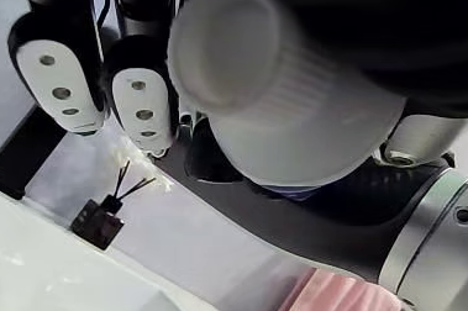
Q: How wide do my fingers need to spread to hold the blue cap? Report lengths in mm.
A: I don't see a blue cap.
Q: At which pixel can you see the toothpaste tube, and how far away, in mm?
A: This image doesn't seem to have a toothpaste tube in it.
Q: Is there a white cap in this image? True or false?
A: True
